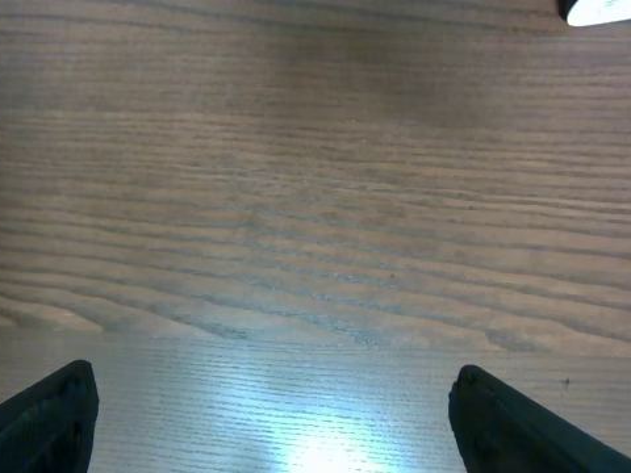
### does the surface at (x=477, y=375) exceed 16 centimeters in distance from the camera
no

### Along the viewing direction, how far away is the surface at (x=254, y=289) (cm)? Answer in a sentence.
The distance between the lens and the surface at (x=254, y=289) is 26.5 centimeters.

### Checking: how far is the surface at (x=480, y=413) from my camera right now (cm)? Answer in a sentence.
The surface at (x=480, y=413) sits 8.6 centimeters from the camera.

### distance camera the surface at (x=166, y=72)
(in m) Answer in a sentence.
From where the picture was taken, the surface at (x=166, y=72) is about 0.261 meters away.

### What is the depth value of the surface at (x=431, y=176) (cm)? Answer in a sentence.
The camera is separated from the surface at (x=431, y=176) by 26.4 centimeters.

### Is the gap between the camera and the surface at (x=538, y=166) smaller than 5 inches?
no

